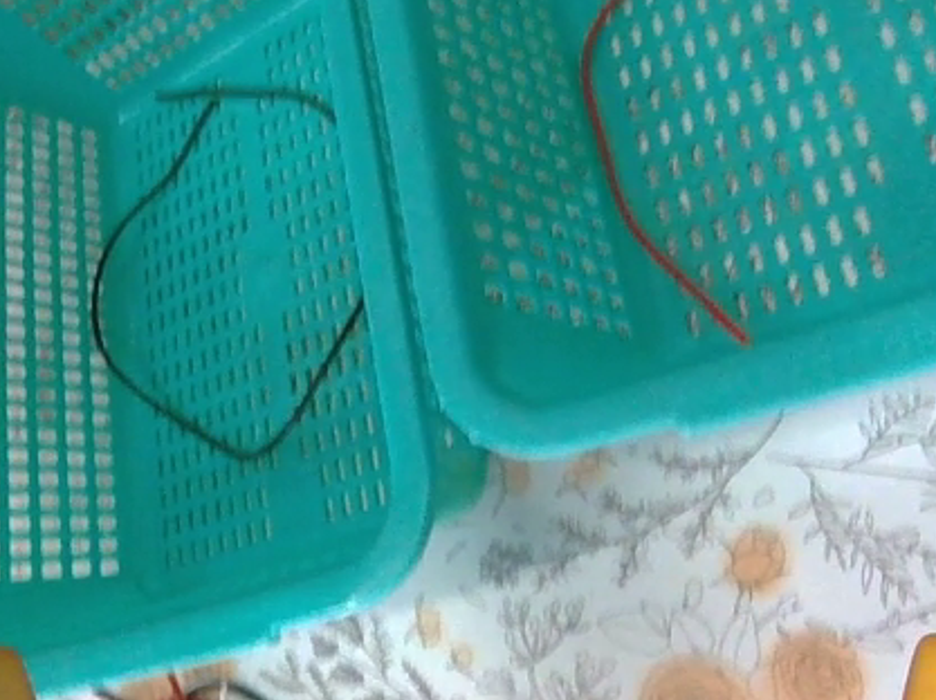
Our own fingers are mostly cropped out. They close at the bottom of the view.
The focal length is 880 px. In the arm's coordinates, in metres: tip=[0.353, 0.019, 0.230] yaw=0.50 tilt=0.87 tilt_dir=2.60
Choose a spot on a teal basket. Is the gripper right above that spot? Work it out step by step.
Teal basket: pixel (72, 530)
Going straight down, the gripper lands at: (824, 623)
Gap right in the image ≈ -0.318 m
Gap up in the image ≈ 0.043 m
Image right, in the arm's axes = (cos(yaw), sin(yaw)) = (cos(0.50), sin(0.50)) = (0.878, 0.479)
Image up, in the arm's axes = (-sin(yaw), cos(yaw)) = (-0.479, 0.878)
Move = gap right × image right + gap up × image up = -0.318 × (0.878, 0.479) + 0.043 × (-0.479, 0.878) = (-0.300, -0.115) m
New position = tip + move = (0.353, 0.019) + (-0.300, -0.115) = (0.053, -0.096) m
Length of the move = √((-0.300)² + (-0.115)²) = 0.321 m
Lined up (within 0.02 m)? 0.321 ≥ 0.02, so no
